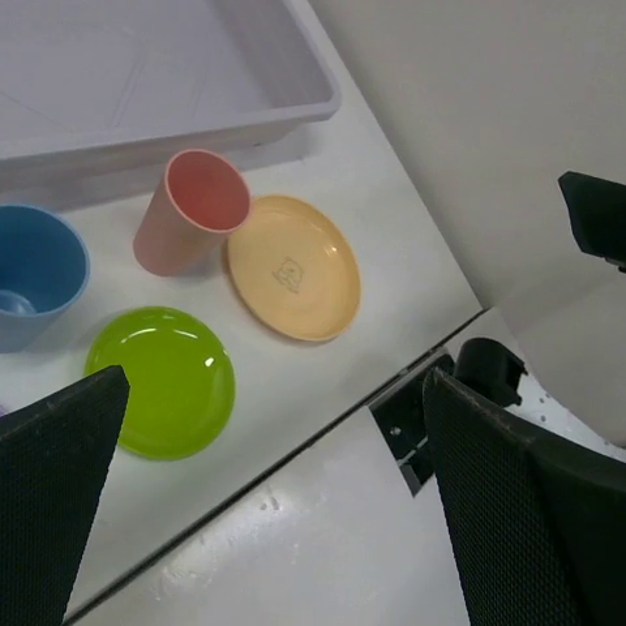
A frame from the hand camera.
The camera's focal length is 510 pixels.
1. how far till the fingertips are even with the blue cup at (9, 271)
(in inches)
8.7 in along the approach axis.
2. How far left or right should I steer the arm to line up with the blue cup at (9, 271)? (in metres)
Maybe 0.236 m left.
